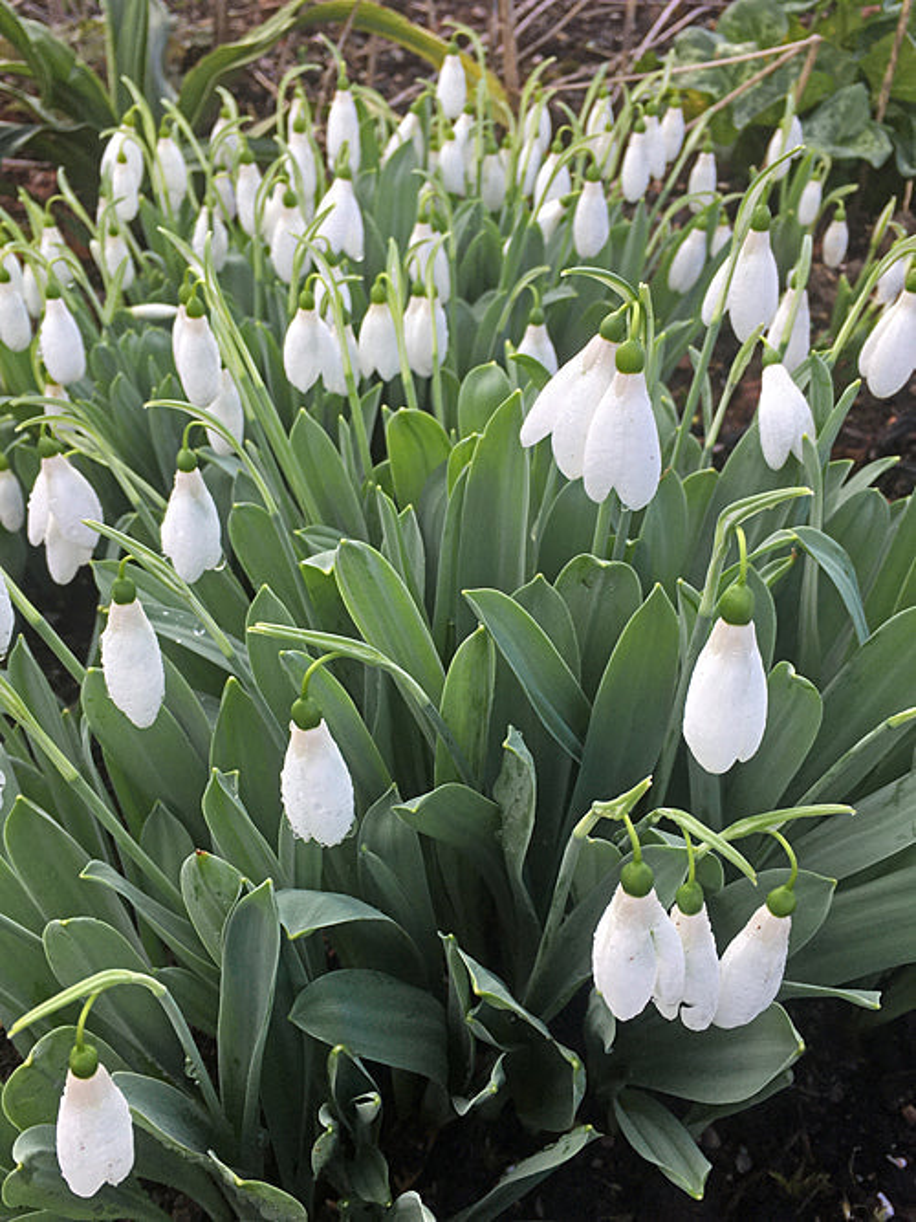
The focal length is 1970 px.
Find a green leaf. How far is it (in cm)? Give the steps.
Location: (535, 667)
Endpoints: (486, 590), (581, 748)
Size in pixels = √((581 − 486)² + (748 − 590)²) = 184 px
True size ≈ 3.6 cm
Distance from the camera = focal length × true size ÷ size in pixels = 1970 × 3.6 ÷ 184 = 38.5 cm
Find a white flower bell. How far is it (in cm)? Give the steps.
Location: (728, 689)
Endpoints: (717, 774), (739, 585)
Size in pixels = √((739 − 717)² + (774 − 585)²) = 190 px
True size ≈ 2.9 cm
Distance from the camera = focal length × true size ÷ size in pixels = 1970 × 2.9 ÷ 190 = 30.1 cm
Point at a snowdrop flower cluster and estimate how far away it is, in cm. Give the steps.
Location: (687, 955)
Endpoints: (592, 944), (785, 968)
Size in pixels = √((785 − 592)² + (968 − 944)²) = 194 px
True size ≈ 3.0 cm
Distance from the camera = focal length × true size ÷ size in pixels = 1970 × 3.0 ÷ 194 = 30.5 cm
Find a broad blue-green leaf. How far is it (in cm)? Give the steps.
Location: (361, 1023)
Endpoints: (303, 992), (444, 1047)
Size in pixels = √((444 − 303)² + (1047 − 992)²) = 151 px
True size ≈ 2.8 cm
Distance from the camera = focal length × true size ÷ size in pixels = 1970 × 2.8 ÷ 151 = 36.5 cm
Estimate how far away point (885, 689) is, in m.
0.386
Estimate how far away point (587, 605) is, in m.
0.405
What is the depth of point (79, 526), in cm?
38.8
